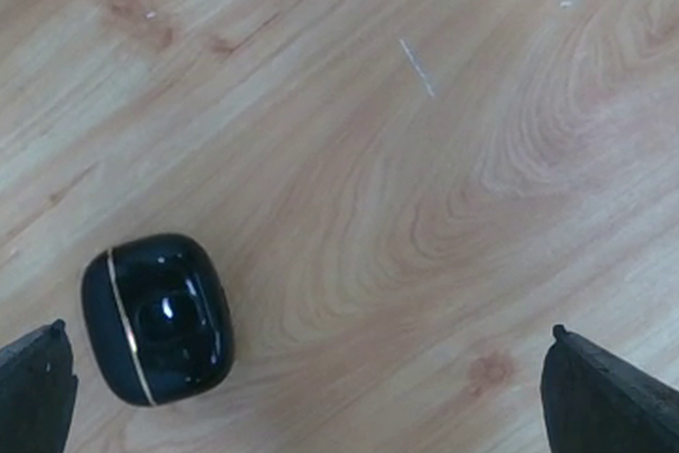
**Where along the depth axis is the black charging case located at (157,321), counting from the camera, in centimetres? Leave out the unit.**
25.5

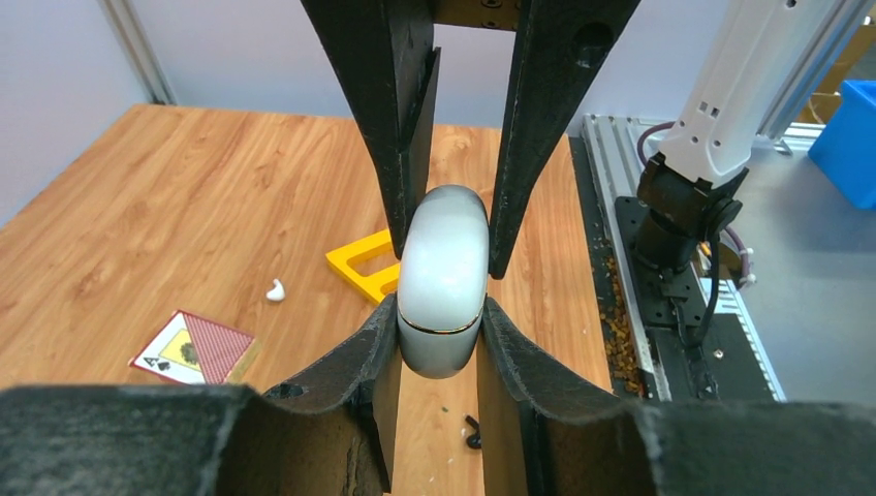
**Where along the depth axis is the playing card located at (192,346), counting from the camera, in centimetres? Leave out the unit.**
41.2

